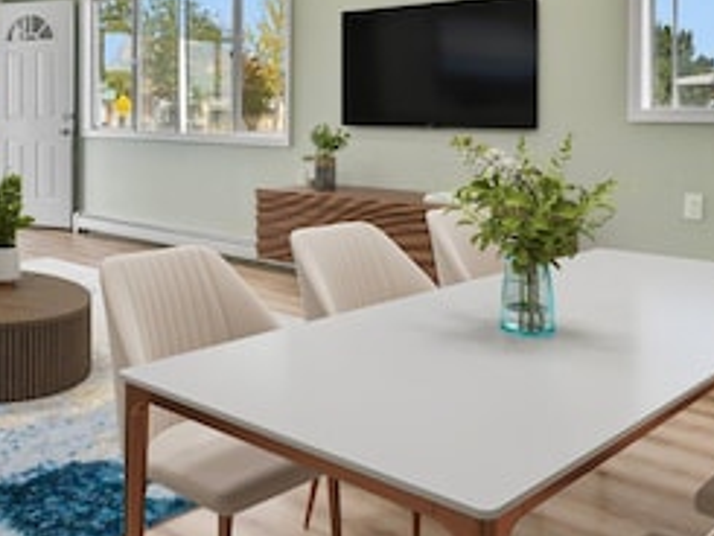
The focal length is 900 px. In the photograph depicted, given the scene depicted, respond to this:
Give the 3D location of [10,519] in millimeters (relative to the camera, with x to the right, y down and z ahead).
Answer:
(-1002, 714, 2603)

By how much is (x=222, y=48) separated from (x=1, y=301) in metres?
3.52

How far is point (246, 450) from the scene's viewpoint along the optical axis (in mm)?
2068

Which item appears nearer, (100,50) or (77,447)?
(77,447)

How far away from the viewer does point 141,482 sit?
5.60 feet

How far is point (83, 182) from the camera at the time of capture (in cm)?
800

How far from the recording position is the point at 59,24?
7.50 meters

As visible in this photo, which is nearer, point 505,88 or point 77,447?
point 77,447

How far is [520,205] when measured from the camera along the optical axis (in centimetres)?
203

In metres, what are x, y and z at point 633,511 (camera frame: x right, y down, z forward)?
(0.79, 0.69, 2.92)

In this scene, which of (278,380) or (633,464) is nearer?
(278,380)

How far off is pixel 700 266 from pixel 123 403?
6.28ft

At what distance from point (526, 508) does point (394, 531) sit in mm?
1483

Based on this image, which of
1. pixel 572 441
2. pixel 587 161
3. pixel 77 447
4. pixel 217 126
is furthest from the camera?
pixel 217 126

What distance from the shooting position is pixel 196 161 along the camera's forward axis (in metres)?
7.01

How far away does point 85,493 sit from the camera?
9.14 feet

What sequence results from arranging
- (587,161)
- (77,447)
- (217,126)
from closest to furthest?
1. (77,447)
2. (587,161)
3. (217,126)

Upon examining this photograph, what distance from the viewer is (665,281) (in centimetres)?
270

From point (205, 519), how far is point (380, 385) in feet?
3.97

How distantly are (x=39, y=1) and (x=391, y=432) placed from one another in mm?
7486

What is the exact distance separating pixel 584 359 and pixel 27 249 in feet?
19.4

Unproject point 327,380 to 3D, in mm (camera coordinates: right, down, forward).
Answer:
(-63, 201, 1728)

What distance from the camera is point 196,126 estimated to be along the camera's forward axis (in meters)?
7.08
